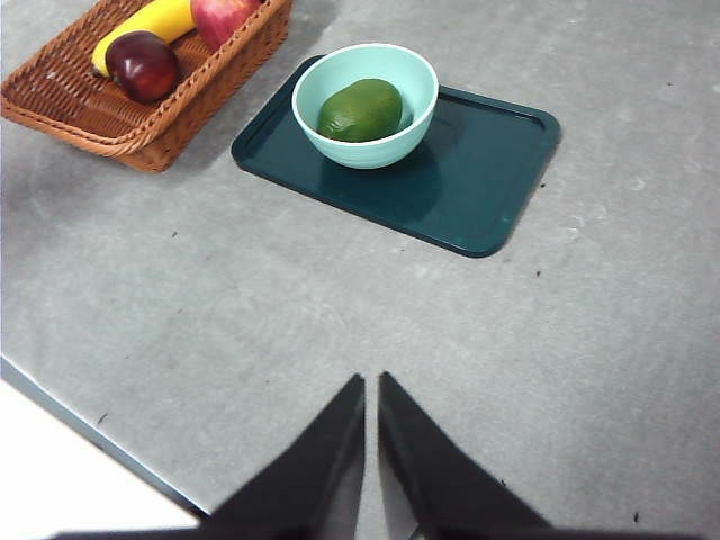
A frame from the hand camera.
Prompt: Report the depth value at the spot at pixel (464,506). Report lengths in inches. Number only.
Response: 2.8

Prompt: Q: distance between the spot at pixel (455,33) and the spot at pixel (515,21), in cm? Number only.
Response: 6.4

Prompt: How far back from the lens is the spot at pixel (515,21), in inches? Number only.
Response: 20.9

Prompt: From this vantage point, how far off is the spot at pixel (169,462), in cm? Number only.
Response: 33.5

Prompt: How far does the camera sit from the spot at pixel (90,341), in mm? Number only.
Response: 390

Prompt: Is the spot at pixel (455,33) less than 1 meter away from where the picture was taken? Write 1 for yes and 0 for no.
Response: 1

